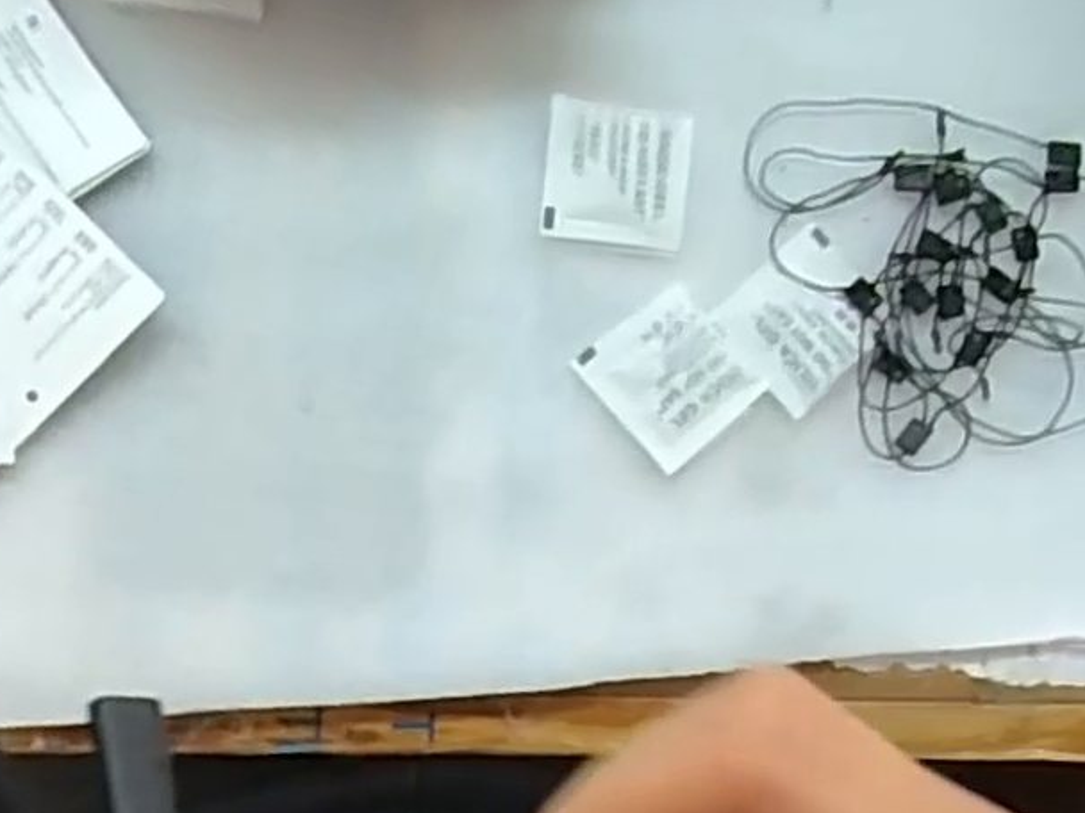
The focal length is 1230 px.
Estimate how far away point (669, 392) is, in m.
0.347
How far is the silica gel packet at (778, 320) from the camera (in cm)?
35.4
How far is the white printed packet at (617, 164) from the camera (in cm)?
34.8
